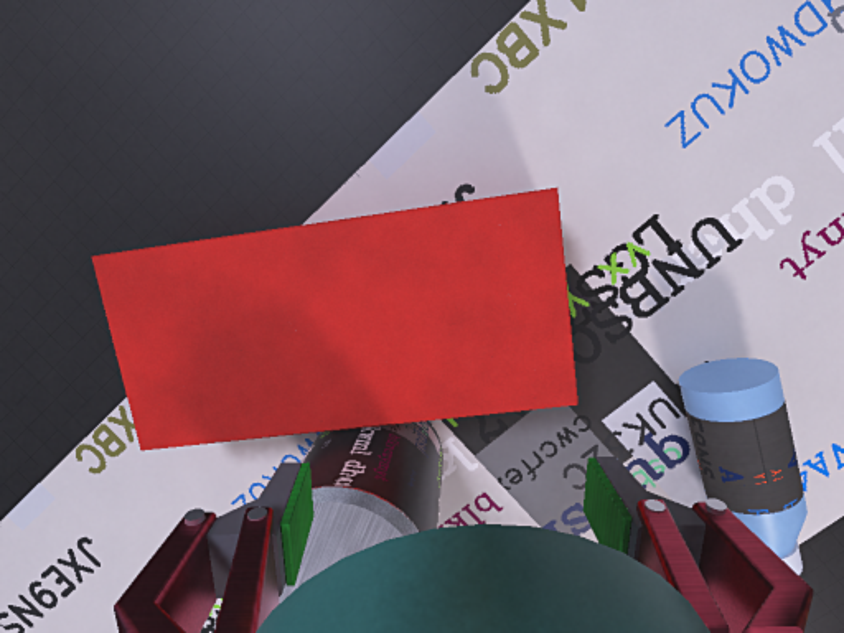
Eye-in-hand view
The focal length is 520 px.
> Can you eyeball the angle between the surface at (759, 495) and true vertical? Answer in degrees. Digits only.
75
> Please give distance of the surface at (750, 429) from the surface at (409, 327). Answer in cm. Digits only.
16.8
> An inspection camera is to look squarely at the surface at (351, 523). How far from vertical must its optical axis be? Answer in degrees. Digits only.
0
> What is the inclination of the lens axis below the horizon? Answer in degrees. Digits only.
78
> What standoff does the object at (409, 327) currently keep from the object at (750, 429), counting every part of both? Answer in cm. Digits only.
6.0
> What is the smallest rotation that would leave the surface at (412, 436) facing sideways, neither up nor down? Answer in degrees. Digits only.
0
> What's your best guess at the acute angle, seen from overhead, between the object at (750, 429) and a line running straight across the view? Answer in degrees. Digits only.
73
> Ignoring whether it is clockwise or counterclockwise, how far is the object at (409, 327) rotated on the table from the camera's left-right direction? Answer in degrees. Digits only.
8
